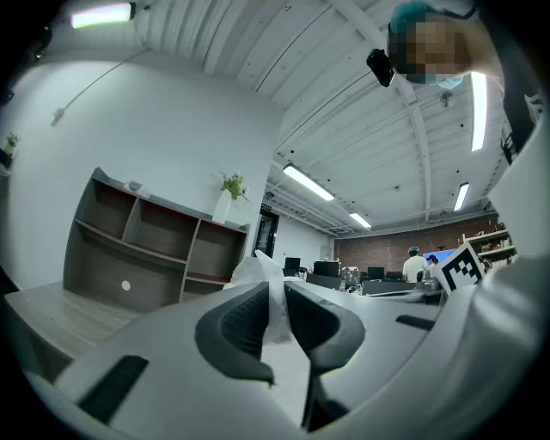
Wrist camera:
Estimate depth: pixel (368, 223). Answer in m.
Its depth is about 3.281 metres.
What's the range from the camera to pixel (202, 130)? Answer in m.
Close to 0.736 metres.
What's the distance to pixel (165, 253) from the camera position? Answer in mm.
489 millimetres or so.
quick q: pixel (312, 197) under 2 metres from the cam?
no
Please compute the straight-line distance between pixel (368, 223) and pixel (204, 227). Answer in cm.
Just about 403.6 centimetres.
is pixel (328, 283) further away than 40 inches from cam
yes
